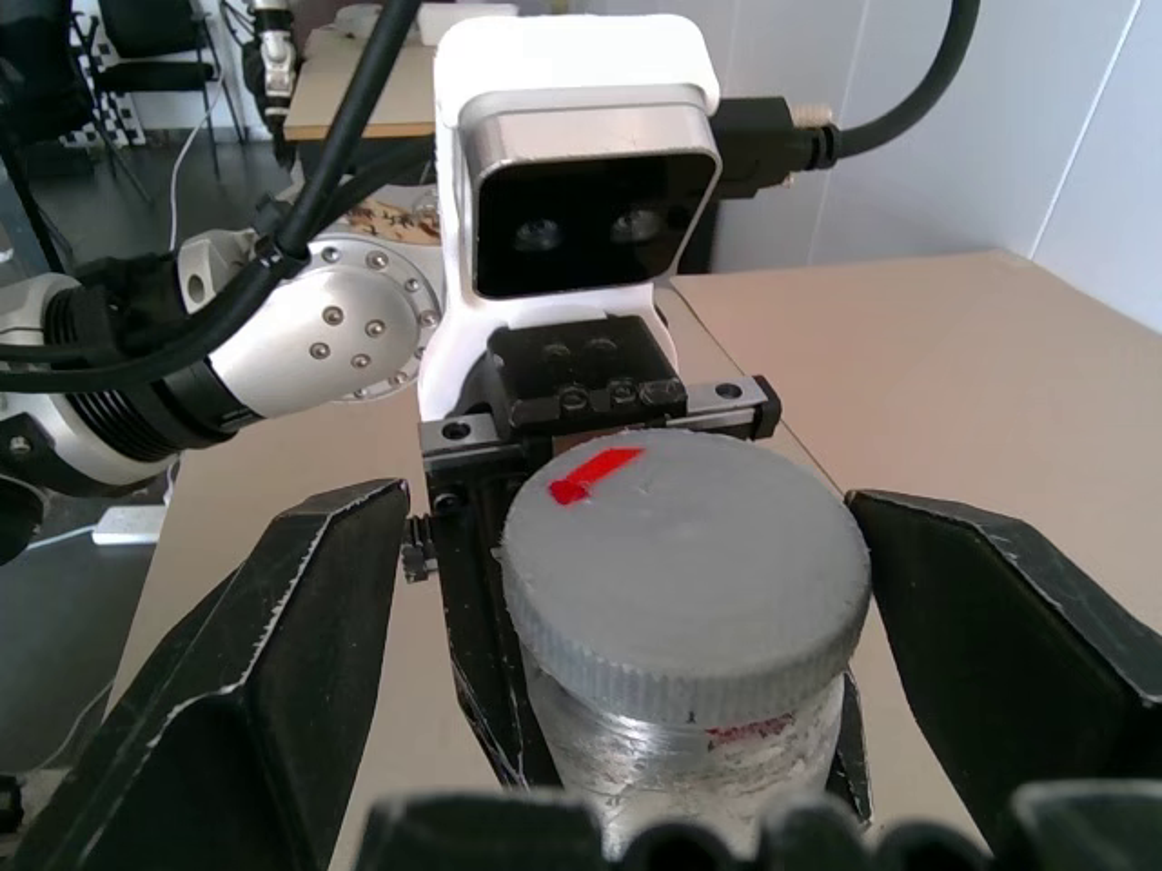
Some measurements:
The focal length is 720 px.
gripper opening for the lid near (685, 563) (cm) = 4.4
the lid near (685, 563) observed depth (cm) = 8.9
